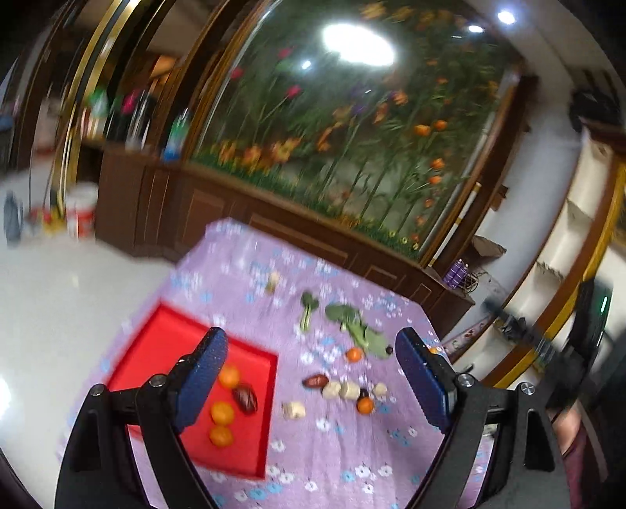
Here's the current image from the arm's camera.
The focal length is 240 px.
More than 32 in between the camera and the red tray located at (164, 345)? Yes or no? No.
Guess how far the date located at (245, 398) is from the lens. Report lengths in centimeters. 30.6 cm.
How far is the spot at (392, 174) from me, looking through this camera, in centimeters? 144.5 cm.
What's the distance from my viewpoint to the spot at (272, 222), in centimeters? 145.6 cm.
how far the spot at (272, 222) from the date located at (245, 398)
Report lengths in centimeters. 124.4 cm.
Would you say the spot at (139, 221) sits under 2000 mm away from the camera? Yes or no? Yes.
